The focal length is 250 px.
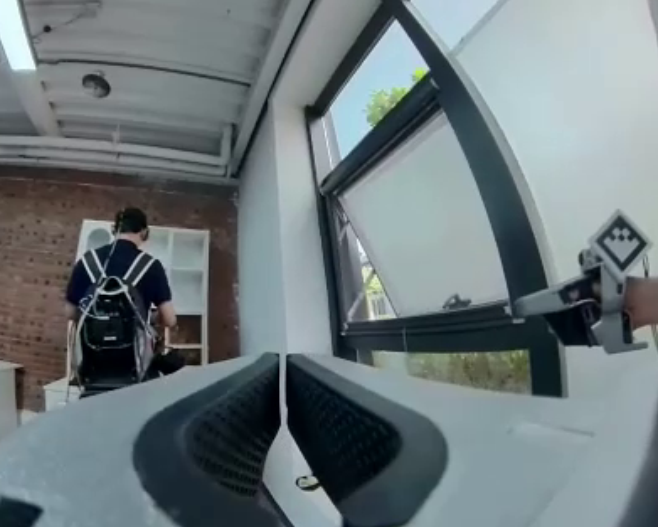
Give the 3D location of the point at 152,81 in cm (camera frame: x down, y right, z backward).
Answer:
(-131.5, -123.9, -126.4)

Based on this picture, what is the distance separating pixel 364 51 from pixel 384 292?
133.2cm

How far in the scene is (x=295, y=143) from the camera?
148.1 cm

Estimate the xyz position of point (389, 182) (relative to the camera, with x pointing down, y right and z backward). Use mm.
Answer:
(-384, 301, -1196)

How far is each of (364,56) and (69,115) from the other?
2.354m

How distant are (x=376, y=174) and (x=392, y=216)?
236 millimetres

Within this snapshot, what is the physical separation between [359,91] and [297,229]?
0.901 meters

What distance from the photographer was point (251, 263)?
5.754ft

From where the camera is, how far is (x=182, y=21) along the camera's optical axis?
3.077ft

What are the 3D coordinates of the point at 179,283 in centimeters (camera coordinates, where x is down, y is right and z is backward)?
(17.4, -109.6, -167.3)

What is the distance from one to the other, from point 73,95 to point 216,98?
1.186 metres

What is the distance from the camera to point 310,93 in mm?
1511

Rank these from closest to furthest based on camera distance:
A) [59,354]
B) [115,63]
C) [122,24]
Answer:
[122,24], [115,63], [59,354]

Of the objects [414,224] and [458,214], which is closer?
[458,214]

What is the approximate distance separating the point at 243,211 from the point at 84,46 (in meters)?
1.775

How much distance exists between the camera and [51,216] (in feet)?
4.229

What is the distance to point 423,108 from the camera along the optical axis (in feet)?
2.775

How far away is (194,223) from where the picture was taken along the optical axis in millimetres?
2014

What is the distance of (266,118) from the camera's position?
1.607m

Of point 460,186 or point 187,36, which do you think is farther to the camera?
point 187,36

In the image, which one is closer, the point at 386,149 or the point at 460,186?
the point at 460,186

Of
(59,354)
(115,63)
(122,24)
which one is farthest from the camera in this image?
(59,354)

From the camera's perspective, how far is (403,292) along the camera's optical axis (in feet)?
3.946
